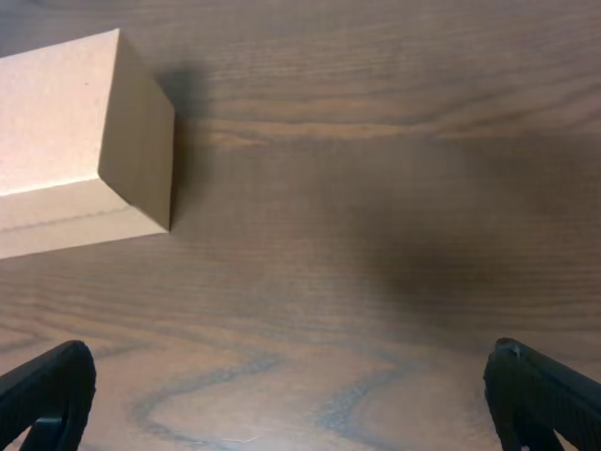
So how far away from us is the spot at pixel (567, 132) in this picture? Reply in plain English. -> Approximately 31.0 cm.
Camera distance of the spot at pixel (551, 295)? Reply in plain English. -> The depth is 26.8 cm.
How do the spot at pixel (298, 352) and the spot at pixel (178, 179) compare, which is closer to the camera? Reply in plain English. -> The spot at pixel (298, 352) is closer to the camera.
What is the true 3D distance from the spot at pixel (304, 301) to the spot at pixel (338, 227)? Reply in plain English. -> 6.2 cm or so.
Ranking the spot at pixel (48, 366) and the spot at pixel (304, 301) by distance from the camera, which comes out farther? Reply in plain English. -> the spot at pixel (304, 301)
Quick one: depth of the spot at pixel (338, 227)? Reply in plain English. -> Estimated at 31.2 cm.
